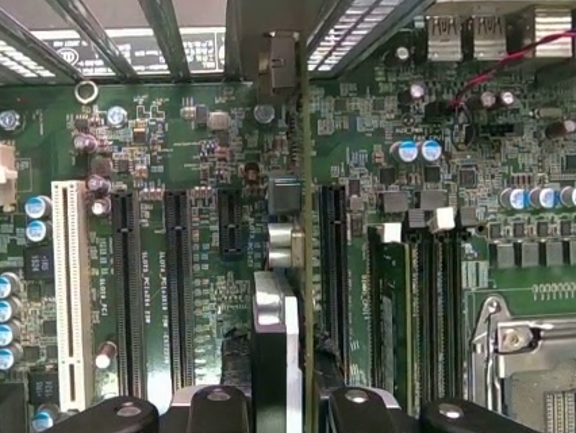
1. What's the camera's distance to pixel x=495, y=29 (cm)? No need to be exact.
20 cm.
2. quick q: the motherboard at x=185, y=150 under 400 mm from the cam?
Yes.
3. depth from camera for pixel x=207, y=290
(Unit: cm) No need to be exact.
21 cm.
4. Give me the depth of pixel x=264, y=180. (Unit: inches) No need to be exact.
8 in.
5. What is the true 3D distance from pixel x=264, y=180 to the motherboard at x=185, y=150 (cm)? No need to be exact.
3 cm.
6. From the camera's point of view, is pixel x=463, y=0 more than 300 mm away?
No.
